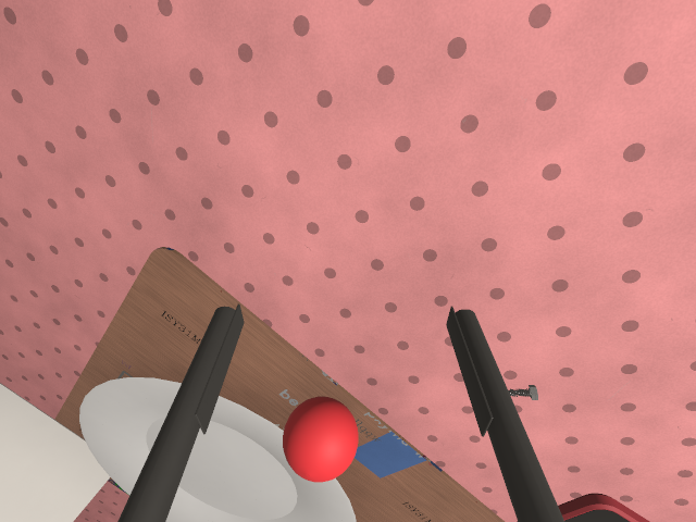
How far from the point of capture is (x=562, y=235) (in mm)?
129

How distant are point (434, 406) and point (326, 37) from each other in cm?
18.6

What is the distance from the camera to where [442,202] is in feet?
0.44

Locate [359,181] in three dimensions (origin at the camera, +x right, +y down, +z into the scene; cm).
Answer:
(0.5, -3.3, 13.8)

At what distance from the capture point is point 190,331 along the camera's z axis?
0.675 ft

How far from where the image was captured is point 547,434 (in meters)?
0.18

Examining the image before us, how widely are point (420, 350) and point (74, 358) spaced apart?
0.27 m

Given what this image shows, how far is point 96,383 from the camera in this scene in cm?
26.3

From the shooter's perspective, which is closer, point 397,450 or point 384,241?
point 384,241

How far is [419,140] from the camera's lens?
0.12m

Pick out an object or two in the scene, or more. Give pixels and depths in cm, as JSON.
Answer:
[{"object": "bolt", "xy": [525, 393], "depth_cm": 16.3}, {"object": "plate", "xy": [219, 463], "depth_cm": 26.8}, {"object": "ball", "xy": [320, 439], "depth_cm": 16.9}]

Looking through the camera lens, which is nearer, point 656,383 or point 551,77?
point 551,77

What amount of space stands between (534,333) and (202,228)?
168 mm

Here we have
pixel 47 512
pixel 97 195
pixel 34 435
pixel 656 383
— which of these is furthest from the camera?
pixel 34 435

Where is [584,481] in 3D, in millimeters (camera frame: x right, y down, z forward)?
(134, 125, 188)

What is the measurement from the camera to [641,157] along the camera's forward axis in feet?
0.36

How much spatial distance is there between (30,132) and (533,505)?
25.0cm

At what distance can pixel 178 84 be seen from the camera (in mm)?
137
